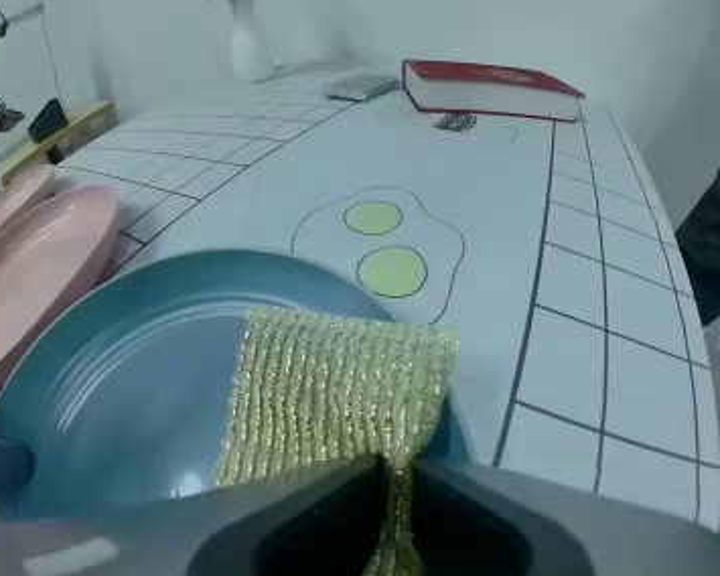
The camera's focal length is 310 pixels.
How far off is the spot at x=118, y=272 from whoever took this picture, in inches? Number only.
9
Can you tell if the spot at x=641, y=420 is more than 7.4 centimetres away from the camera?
Yes
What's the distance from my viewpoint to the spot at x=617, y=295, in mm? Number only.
170
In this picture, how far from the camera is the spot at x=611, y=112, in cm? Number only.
47
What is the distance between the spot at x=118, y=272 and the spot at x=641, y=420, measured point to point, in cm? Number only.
37
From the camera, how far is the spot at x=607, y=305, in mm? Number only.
165
